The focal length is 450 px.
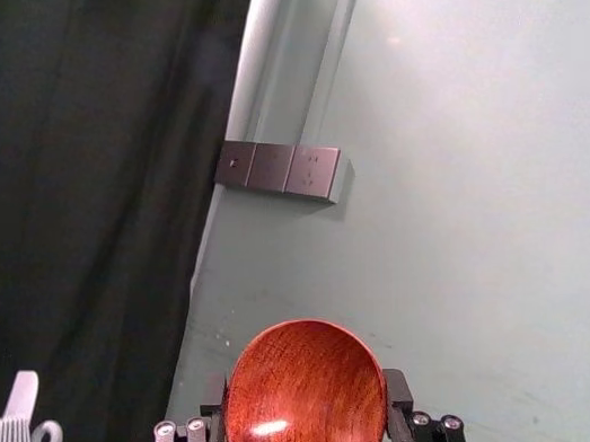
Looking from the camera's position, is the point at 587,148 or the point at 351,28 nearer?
the point at 587,148

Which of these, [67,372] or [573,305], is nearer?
[573,305]

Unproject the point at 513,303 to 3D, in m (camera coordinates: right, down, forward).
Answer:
(0.289, 0.110, 0.598)

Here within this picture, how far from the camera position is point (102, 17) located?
0.724 metres

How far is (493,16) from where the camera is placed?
687mm

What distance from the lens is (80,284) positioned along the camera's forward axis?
775 mm

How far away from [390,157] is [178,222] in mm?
417

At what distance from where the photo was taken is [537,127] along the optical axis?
62.5 cm

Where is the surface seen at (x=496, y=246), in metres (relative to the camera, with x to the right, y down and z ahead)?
(0.277, 0.035, 0.623)

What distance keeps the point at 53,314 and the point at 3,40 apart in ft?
1.468

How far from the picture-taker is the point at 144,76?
788 mm

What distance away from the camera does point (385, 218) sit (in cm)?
71.3

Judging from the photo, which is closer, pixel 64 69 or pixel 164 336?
pixel 64 69

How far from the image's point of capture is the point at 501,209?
0.628m

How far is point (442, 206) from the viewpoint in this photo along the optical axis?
67.1cm

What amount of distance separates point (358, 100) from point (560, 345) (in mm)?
477

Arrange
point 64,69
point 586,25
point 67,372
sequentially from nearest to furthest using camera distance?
1. point 586,25
2. point 64,69
3. point 67,372

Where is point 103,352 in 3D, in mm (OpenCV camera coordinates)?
(-360, 247, 811)

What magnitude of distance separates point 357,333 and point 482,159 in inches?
12.61

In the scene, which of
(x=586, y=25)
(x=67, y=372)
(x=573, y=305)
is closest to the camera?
(x=573, y=305)

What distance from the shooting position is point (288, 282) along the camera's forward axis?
2.569ft

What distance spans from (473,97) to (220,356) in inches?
24.43

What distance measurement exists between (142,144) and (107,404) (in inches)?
19.75
